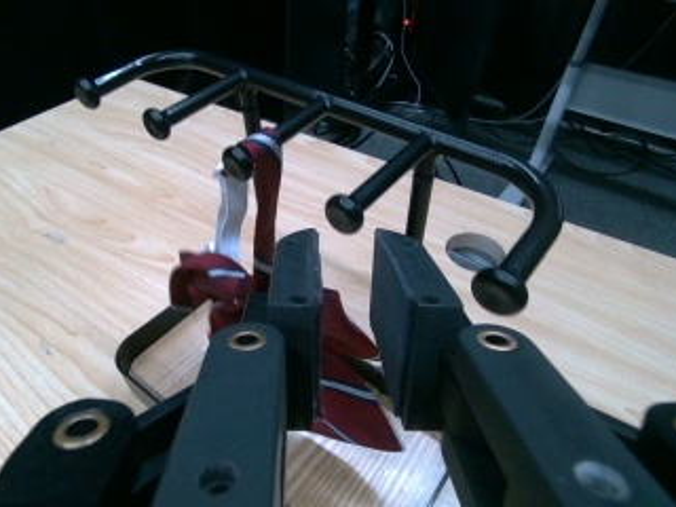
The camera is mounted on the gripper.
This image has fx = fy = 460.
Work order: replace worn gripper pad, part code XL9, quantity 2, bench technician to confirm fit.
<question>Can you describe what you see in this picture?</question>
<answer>A dark red striped tie hangs from a black rack with several pegs on a wooden-looking table, with my black gripper jaws in front of it.</answer>
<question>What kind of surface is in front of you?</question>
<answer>It's a light wood-grain tabletop.</answer>
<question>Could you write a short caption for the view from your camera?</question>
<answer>A robot gripper reaches toward a striped tie on a black rack.</answer>
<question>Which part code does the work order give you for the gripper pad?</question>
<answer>Part code XL9</answer>
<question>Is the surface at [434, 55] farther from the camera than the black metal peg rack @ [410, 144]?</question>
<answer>Yes.</answer>
